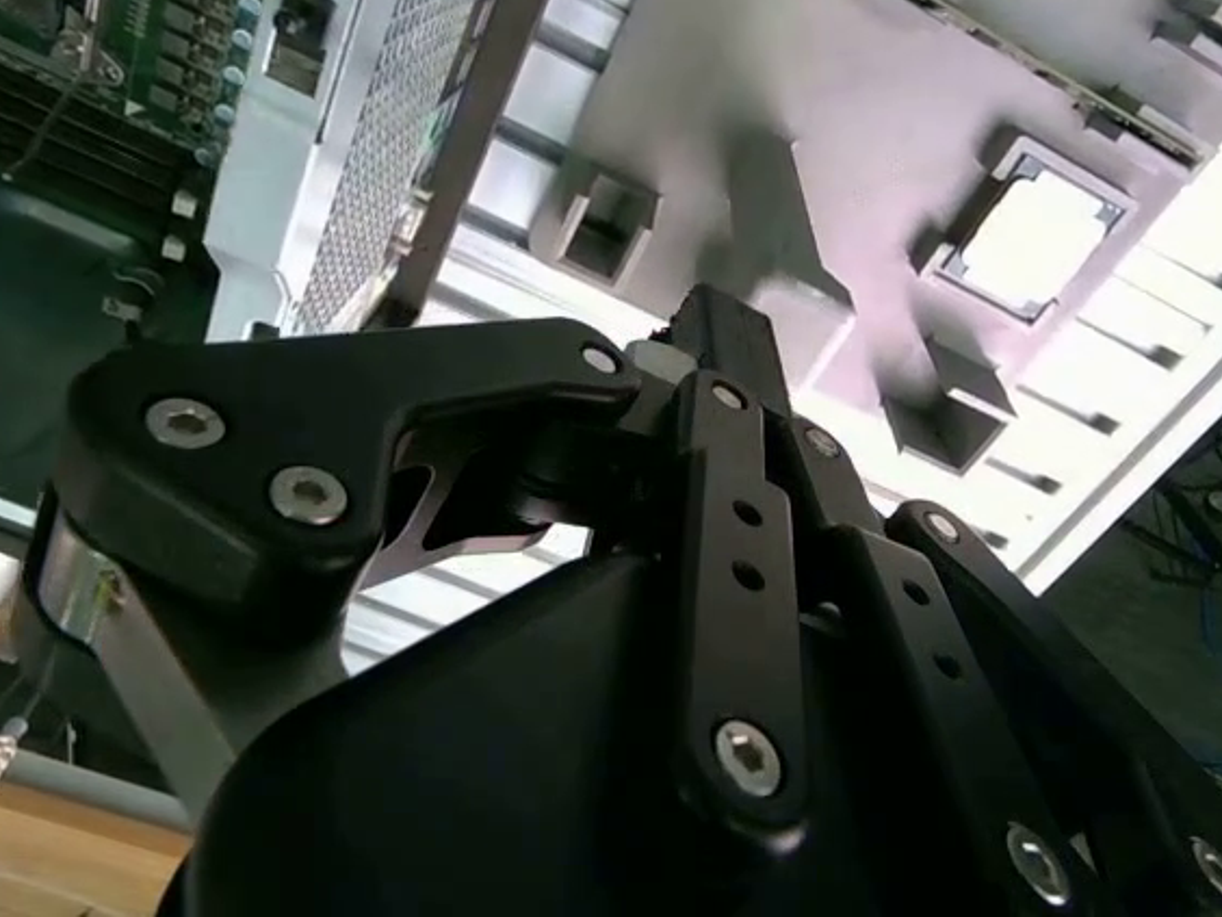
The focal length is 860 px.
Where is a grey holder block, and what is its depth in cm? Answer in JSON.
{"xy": [952, 434], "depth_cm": 37.1}
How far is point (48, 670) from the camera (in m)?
0.08
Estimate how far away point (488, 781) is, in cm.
6.2
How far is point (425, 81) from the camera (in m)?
0.25
